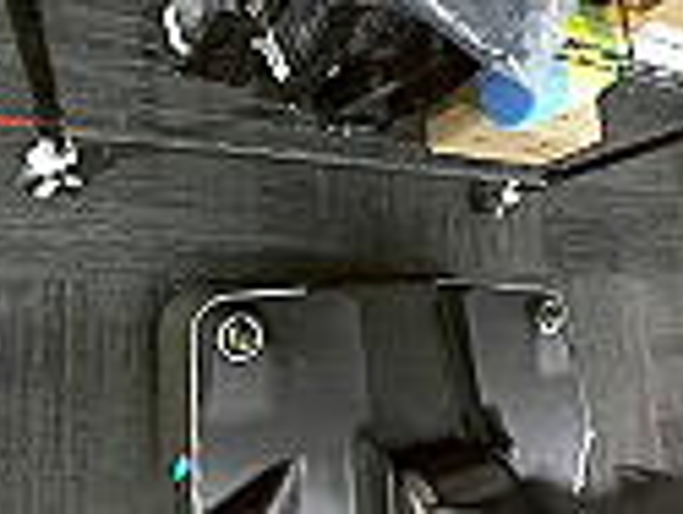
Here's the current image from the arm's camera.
### Along the viewing direction, how far away is the surface at (35, 325), in mm? No need to be exact.
Approx. 752 millimeters

### How far is the surface at (374, 188) from me, looking through this camera, in mm? No need to be exact.
Approx. 1052 millimeters

### Give me the depth of the surface at (155, 265). In mm, please. No need to be exact.
Approx. 838 millimeters

